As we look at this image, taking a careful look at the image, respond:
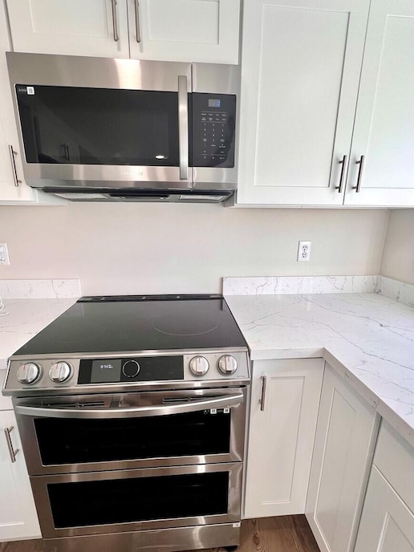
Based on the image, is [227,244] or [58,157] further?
[227,244]

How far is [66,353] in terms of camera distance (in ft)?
3.31

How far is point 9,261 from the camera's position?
1570 mm

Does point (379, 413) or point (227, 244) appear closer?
point (379, 413)

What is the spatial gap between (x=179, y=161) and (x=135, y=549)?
1.58 metres

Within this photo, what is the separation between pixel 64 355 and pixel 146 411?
34 cm

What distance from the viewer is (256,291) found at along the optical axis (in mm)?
1695

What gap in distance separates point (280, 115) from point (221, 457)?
139cm

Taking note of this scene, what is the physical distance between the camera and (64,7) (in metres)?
1.10

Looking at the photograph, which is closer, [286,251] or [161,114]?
[161,114]

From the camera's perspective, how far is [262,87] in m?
1.21

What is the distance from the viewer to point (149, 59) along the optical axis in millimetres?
1135

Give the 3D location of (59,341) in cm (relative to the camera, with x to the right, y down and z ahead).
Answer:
(-56, 25, 111)

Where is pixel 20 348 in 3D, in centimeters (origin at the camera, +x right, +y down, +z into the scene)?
(-68, 27, 105)

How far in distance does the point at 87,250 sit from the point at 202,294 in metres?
0.68

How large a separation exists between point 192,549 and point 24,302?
1.43m

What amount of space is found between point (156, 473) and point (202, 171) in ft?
3.88

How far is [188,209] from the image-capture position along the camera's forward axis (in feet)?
5.24

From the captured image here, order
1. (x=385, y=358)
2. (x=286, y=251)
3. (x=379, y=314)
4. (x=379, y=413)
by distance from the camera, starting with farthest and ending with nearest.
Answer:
(x=286, y=251), (x=379, y=314), (x=385, y=358), (x=379, y=413)

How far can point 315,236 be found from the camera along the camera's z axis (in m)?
1.69

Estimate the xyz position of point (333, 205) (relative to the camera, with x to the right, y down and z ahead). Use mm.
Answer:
(579, -316, 1349)

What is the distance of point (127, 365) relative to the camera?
100 centimetres

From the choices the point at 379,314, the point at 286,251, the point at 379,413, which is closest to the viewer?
the point at 379,413
